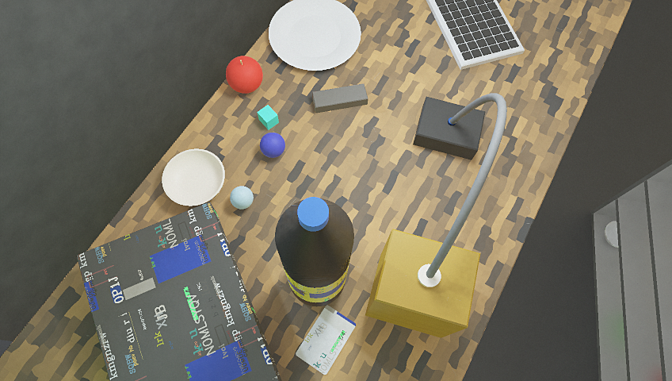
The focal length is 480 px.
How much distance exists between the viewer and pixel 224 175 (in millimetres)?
776

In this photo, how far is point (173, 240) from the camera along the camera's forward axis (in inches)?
27.89

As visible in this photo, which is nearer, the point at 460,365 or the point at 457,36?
the point at 460,365

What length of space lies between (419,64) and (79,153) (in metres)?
0.826

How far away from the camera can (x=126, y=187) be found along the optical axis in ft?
4.566

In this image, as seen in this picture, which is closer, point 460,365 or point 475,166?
point 460,365

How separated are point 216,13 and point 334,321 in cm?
101.4

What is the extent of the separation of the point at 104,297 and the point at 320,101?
0.461 metres

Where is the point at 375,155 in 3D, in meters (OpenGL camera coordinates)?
(0.068, 0.060, -0.825)

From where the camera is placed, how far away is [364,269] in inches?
29.55

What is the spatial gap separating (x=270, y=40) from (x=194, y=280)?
46.7cm

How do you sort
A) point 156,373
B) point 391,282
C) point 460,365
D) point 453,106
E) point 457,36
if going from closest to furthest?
point 391,282 → point 156,373 → point 460,365 → point 453,106 → point 457,36

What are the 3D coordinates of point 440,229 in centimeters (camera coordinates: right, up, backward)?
(17.0, -6.4, -77.8)

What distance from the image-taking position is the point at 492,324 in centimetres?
154.2

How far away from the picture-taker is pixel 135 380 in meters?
0.636

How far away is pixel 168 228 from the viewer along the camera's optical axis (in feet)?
2.347

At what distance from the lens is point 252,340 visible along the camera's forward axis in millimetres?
658
